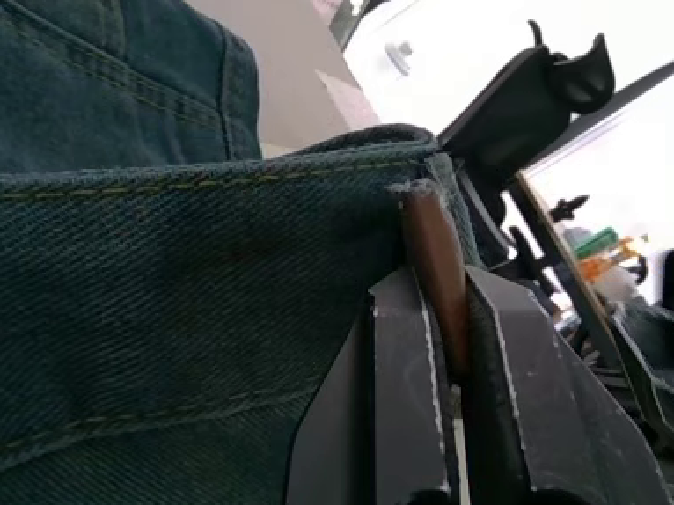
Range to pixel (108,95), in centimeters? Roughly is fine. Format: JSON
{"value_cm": 22}

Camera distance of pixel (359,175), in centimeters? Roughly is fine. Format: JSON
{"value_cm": 11}

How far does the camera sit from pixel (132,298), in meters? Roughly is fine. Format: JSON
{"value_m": 0.10}

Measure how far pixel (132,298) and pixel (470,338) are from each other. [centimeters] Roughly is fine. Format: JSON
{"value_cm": 5}

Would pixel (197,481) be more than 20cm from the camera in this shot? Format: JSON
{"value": false}

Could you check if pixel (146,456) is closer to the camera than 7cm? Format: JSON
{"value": false}

